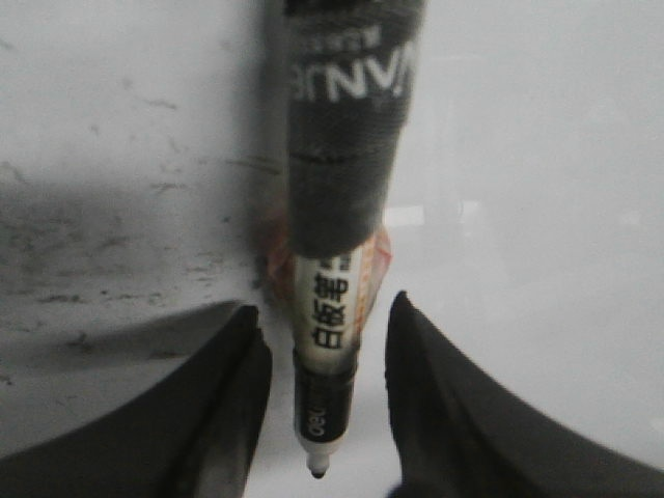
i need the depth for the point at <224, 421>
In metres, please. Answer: approximately 0.085 m
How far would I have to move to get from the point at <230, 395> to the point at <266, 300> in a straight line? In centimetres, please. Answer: approximately 4.7 cm
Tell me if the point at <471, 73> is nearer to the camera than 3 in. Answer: nope
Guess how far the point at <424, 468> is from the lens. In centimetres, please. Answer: approximately 9.3 cm
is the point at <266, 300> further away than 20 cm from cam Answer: nope
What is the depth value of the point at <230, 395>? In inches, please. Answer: approximately 3.5 in
